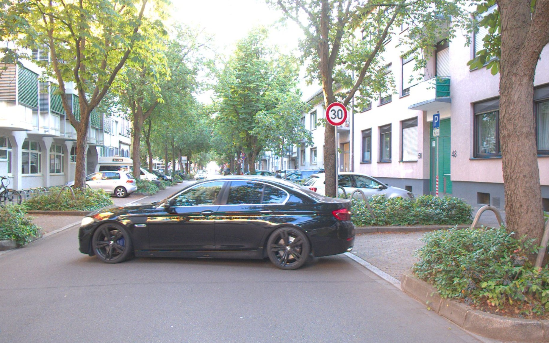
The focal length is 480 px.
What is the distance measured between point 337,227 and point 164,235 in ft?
9.23

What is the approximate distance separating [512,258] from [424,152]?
16436 millimetres

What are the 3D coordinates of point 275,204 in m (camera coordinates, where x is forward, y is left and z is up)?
(7.76, -0.01, -0.51)

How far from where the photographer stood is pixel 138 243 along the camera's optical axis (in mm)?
7881

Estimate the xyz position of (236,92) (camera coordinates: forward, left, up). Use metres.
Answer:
(38.12, 3.02, 6.00)

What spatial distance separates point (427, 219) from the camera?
41.1ft

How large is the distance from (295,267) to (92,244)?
11.1ft

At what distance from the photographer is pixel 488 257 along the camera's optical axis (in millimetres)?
5300

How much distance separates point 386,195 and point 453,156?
15.0 ft

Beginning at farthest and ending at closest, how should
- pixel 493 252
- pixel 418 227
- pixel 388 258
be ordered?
pixel 418 227, pixel 388 258, pixel 493 252

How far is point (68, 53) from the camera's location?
1620 cm

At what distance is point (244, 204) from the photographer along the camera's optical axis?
7799mm

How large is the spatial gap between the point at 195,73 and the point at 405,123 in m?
14.0

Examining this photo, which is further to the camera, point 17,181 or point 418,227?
point 17,181

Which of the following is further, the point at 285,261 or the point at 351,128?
the point at 351,128

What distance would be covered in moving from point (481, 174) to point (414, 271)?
441 inches

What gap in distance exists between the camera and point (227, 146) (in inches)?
2457

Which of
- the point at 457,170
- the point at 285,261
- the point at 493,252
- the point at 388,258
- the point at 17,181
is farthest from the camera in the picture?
the point at 17,181

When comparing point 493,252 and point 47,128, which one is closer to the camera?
point 493,252

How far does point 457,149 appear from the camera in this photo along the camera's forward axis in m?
18.1

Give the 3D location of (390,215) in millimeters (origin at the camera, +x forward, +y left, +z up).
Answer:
(12773, -3093, -1128)

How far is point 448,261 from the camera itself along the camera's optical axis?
553cm

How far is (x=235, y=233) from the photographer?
25.0ft
